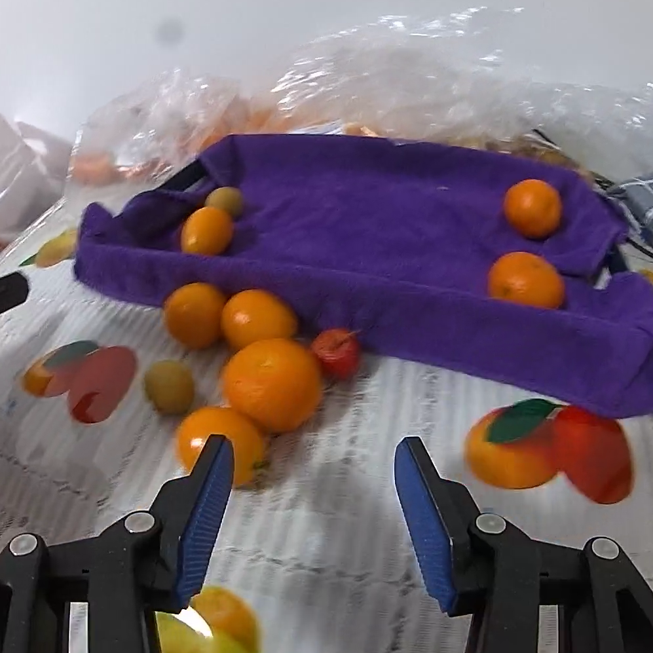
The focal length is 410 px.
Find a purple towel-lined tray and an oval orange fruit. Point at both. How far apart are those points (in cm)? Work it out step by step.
Purple towel-lined tray: at (378, 238), depth ≈ 25.6 cm
Oval orange fruit: at (273, 380), depth ≈ 15.5 cm
Difference across the image ≈ 10.2 cm
Depth difference = 25.6 − 15.5 = 10.1 cm
Total distance = √(difference across the image² + depth difference²) = √(10.2² + 10.1²) = 14.4 cm
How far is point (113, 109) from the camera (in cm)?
36.1
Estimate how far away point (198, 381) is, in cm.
19.2
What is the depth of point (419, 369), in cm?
18.4
